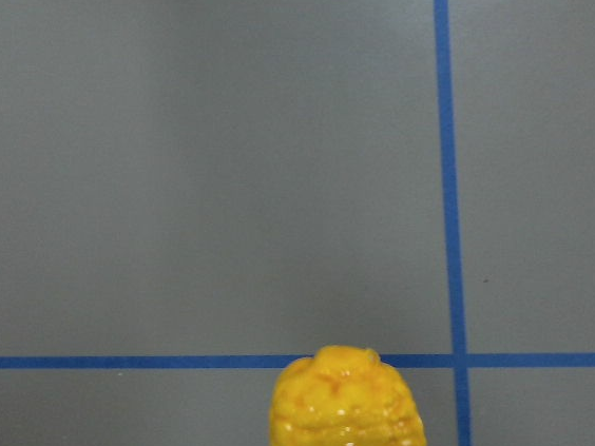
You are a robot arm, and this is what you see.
Question: Taking depth into account, what's the distance between the point at (95, 224) and the point at (506, 18)? Use millimetres. Roughly is fine. Answer in JSON.
Answer: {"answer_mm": 345}

Question: Distance of the point at (95, 224) from the lens? Use millimetres. Roughly is fine. Answer in JSON.
Answer: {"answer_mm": 389}

Question: I'm wondering how far the point at (394, 308) is from the point at (592, 134). Use millimetres. Roughly is fine. Answer in JSON.
Answer: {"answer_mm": 183}

Question: what depth is the point at (315, 189) at
Use millimetres. Roughly is fine. Answer in JSON.
Answer: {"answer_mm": 363}

Question: Along the viewing direction, how far away is the point at (210, 168)? Use millimetres. Roughly is fine. Answer in JSON.
Answer: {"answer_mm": 375}

